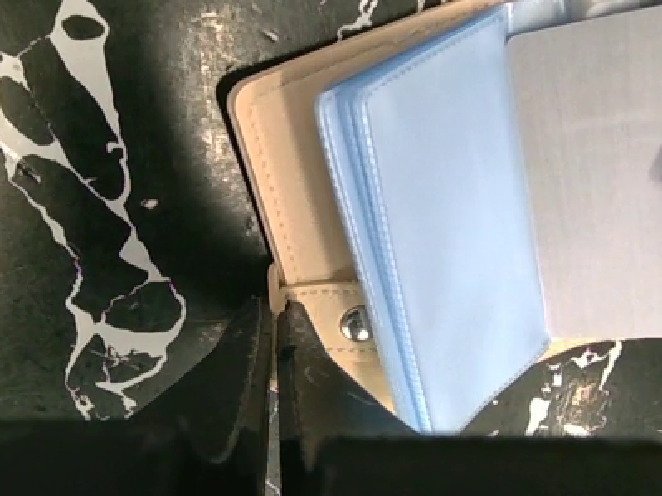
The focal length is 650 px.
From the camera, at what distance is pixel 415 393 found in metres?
0.145

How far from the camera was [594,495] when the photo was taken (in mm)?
33

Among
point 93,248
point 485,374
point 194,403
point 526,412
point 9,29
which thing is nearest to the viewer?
point 194,403

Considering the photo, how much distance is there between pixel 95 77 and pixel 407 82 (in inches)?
2.37

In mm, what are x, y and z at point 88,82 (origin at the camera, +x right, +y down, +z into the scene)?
(-47, -32, 122)

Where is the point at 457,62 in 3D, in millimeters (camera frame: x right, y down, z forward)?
(25, -38, 132)

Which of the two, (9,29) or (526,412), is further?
(526,412)

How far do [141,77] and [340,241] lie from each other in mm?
54

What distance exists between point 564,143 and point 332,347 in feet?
0.252

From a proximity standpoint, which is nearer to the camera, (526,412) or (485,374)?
(485,374)

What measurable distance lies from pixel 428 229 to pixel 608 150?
4.7 centimetres

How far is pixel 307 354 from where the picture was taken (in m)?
0.117

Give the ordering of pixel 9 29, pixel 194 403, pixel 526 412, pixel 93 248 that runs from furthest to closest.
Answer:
pixel 526 412, pixel 93 248, pixel 9 29, pixel 194 403

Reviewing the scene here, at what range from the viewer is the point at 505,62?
14.3cm

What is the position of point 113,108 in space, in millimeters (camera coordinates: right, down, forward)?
(-43, -28, 125)

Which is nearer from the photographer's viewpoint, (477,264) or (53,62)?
(53,62)

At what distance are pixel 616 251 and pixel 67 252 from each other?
0.126 metres

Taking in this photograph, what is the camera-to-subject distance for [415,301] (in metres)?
0.136

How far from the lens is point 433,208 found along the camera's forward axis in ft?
0.443

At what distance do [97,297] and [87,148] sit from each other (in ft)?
0.110

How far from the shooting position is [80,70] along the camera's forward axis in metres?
0.120

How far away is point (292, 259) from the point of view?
5.73 inches

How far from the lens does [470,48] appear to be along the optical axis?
135 mm
